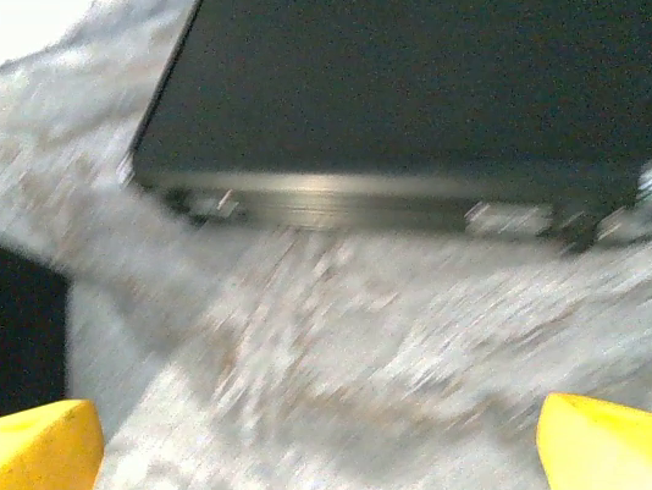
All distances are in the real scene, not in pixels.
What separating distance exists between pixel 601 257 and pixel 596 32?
10.7cm

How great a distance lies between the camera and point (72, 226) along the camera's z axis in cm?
39.0

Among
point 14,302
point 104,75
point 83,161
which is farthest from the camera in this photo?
point 104,75

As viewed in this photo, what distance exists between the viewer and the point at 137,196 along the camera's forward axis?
0.378 meters

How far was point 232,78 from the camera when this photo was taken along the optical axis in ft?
0.970

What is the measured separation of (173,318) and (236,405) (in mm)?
77

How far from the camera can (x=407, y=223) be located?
25.6cm

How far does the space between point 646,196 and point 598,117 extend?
38 mm

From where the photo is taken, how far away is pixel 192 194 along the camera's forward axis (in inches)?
11.39

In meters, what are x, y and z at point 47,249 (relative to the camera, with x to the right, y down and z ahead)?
(-0.233, 0.004, 0.390)

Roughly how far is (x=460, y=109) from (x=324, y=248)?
0.386 feet

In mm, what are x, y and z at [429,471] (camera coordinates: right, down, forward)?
(49, 107, 227)

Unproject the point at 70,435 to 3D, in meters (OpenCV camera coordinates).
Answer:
(-0.045, 0.034, 0.082)

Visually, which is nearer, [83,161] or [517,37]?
[517,37]

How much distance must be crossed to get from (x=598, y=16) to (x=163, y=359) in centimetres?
30.6

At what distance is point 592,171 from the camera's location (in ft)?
0.632

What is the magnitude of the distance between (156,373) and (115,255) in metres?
0.106

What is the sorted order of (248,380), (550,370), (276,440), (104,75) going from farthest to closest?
(104,75) > (248,380) > (276,440) > (550,370)

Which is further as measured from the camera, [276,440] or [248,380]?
[248,380]

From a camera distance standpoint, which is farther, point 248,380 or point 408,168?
point 248,380

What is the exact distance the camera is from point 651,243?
235 millimetres

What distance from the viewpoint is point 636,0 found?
0.717 ft

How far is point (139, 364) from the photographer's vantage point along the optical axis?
0.309m
